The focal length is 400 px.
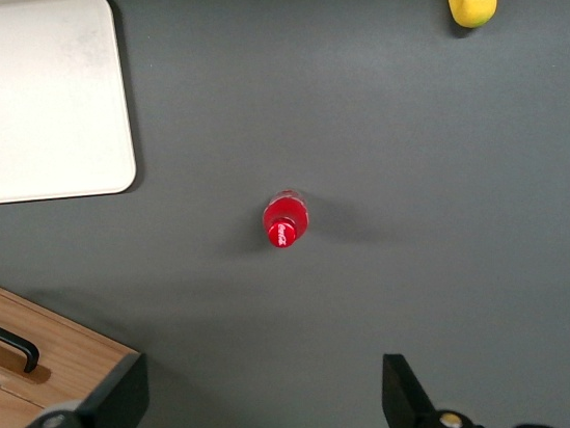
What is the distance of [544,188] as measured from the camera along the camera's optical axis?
55.7 centimetres

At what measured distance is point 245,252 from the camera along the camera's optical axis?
589 millimetres

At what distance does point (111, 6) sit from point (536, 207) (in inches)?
25.54

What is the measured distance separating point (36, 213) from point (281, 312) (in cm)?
39.5

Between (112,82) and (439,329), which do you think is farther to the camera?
(439,329)

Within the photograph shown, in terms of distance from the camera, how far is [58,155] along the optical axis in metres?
0.577

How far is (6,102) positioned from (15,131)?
0.041 meters

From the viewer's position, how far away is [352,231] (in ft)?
1.894

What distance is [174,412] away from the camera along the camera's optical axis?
636 mm

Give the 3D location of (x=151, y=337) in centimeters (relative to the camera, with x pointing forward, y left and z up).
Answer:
(61.7, 20.9, -19.2)

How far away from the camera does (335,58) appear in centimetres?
54.2

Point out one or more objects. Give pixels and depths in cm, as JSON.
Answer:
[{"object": "black handle", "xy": [0, 333], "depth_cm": 49.4}, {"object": "table", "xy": [445, 162], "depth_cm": 55.7}, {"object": "red bottle", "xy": [287, 221], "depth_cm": 39.9}]

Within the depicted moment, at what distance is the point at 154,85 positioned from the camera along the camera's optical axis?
1.828 feet

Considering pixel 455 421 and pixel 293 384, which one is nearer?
pixel 455 421

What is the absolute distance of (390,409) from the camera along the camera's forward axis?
0.407ft

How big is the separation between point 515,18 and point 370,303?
0.433m

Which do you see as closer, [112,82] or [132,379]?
[132,379]

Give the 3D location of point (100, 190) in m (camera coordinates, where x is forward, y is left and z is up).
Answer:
(0.583, 0.270, 0.034)
